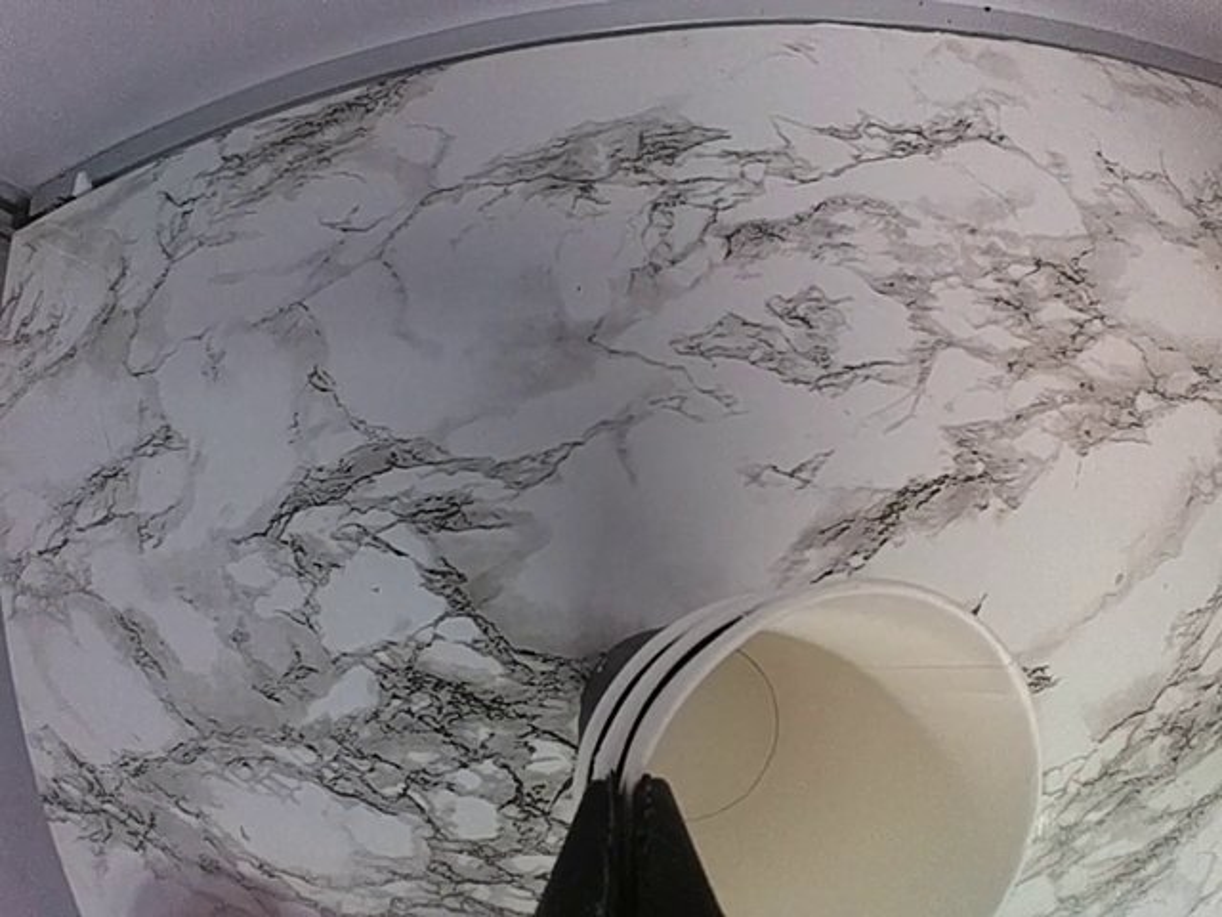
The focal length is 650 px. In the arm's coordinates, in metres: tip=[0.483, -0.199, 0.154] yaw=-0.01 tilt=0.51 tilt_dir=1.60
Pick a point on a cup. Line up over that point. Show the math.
Cup: pixel (837, 734)
Going straight down, the gripper lands at: (637, 644)
Error right in the picture: about 0.049 m
Error up in the picture: about -0.008 m
Picture right, in the arm's axes = (cos(yaw), sin(yaw)) = (cos(-0.01), sin(-0.01)) = (1.000, -0.010)
Picture up, in the arm's axes = (-sin(yaw), cos(yaw)) = (0.010, 1.000)
Move = error right * picture right + error up * picture up = 0.049 * (1.000, -0.010) + (-0.008) * (0.010, 1.000) = (0.049, -0.008) m
Goal = tip + move = (0.483, -0.199) + (0.049, -0.008) = (0.532, -0.207) m
Distance to move = sqrt(0.049^2 + (-0.008)^2) = 0.050 m
Lined up before moving (within 0.02 m)? 0.050 >= 0.02, so no
